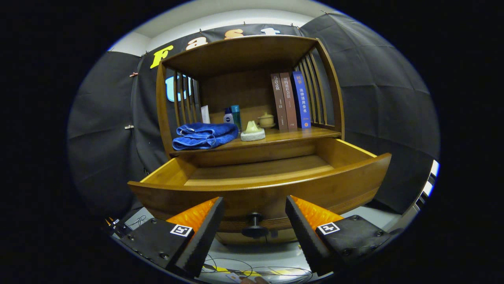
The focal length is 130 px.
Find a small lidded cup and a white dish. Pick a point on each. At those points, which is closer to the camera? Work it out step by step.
Small lidded cup: at (266, 119), depth ~ 54.7 cm
White dish: at (253, 132), depth ~ 36.3 cm
Depths: 36.3 < 54.7
Closer to the camera: white dish
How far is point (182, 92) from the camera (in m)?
0.411
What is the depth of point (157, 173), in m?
0.249
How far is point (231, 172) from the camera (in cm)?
42.2
